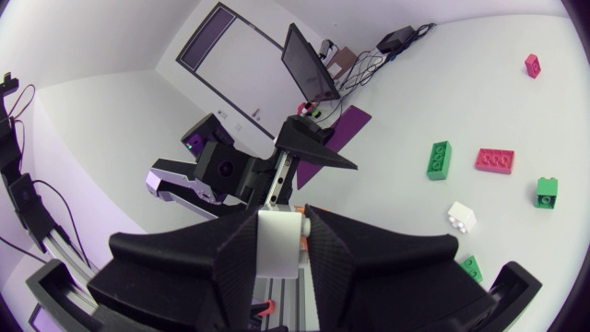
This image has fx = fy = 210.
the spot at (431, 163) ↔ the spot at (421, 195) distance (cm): 5
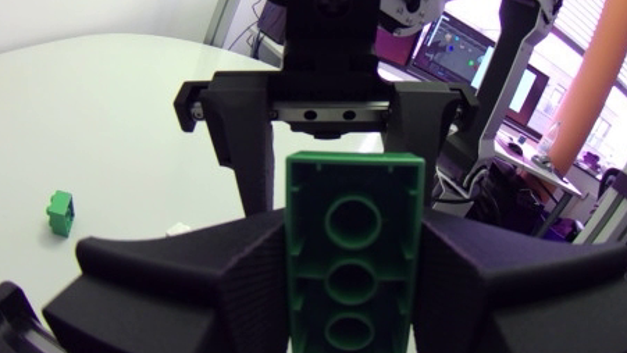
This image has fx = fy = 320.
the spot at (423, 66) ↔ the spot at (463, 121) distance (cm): 167
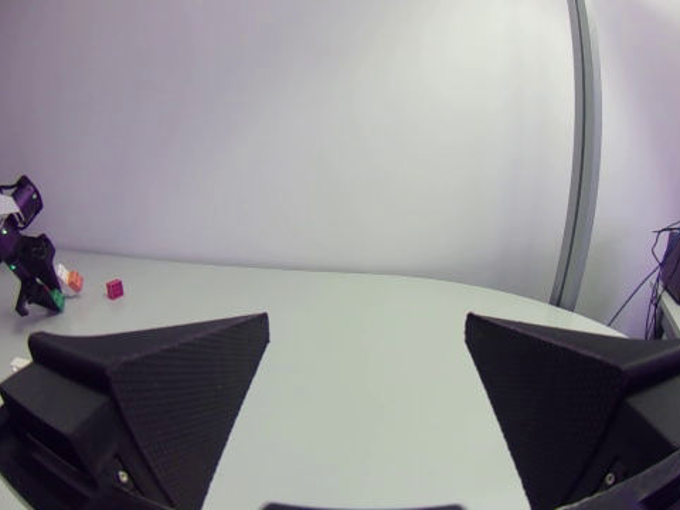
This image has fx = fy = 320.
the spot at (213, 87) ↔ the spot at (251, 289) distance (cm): 51
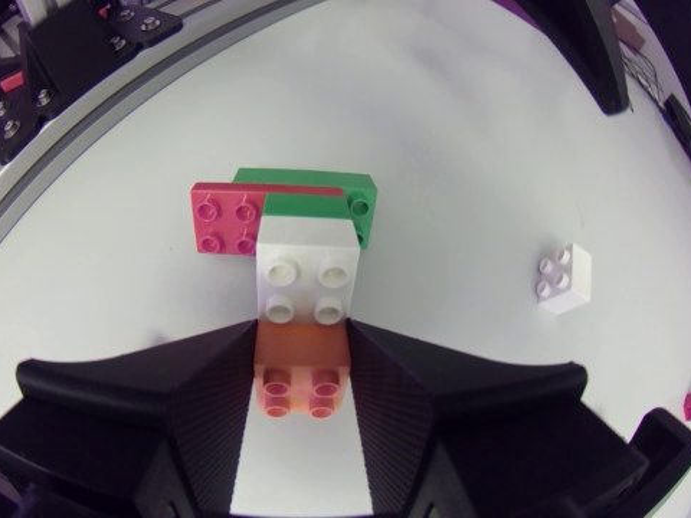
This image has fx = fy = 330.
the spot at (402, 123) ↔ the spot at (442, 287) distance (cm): 12
